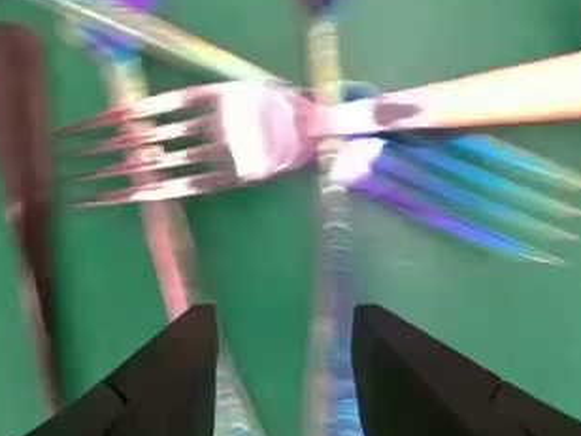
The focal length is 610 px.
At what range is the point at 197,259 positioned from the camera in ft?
0.521

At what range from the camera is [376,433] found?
0.095 metres

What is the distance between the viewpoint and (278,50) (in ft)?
0.523

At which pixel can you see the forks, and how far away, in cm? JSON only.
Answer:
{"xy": [255, 131], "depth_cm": 15.1}

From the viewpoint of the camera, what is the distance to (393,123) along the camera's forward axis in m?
0.158

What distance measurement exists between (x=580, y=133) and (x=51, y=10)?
0.140 m

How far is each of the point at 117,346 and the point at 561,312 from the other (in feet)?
0.378

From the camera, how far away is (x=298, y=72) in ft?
0.524

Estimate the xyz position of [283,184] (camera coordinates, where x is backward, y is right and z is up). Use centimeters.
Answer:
(-16.0, -0.2, 0.9)

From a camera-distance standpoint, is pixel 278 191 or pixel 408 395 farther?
pixel 278 191

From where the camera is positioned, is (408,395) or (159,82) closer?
(408,395)

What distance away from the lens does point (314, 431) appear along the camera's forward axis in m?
0.162

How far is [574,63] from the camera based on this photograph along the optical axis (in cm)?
15.7

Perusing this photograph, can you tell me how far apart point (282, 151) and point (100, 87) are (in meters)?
0.051

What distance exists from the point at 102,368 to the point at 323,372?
0.058m

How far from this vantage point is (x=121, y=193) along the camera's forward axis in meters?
0.157

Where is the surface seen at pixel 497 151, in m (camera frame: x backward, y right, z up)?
(-0.163, 0.052, 0.017)

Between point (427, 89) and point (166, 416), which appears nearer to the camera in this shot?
point (166, 416)
